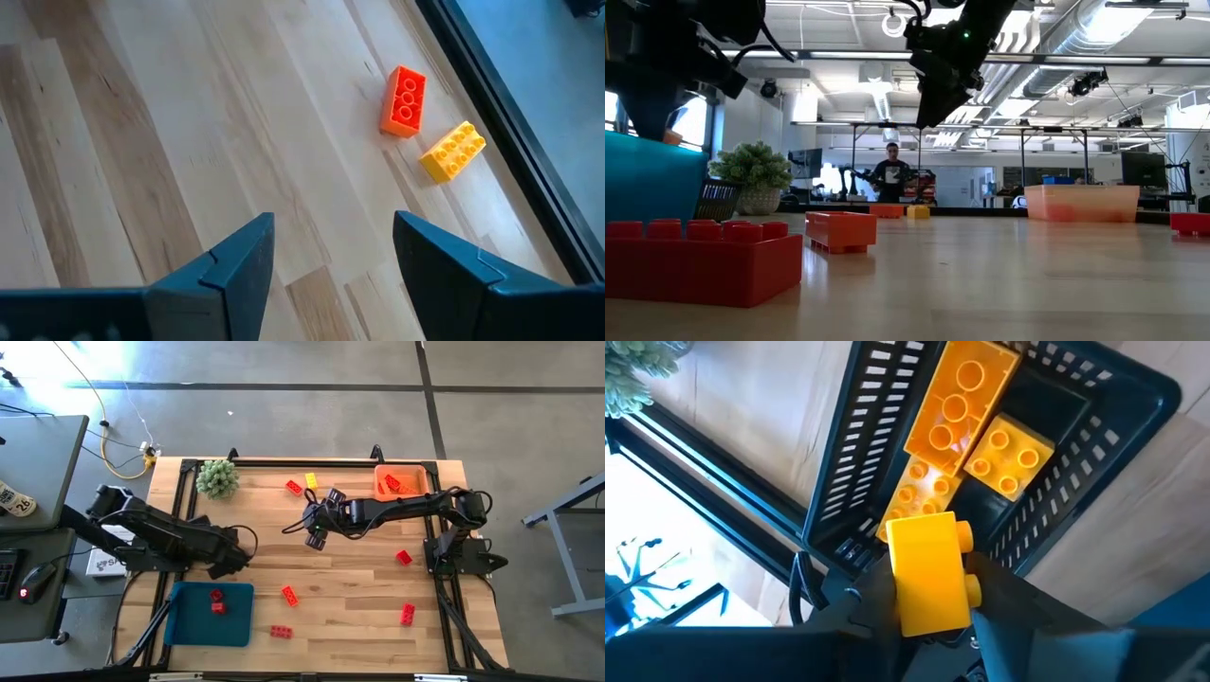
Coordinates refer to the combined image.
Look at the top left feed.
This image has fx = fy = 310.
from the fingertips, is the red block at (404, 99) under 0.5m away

Yes

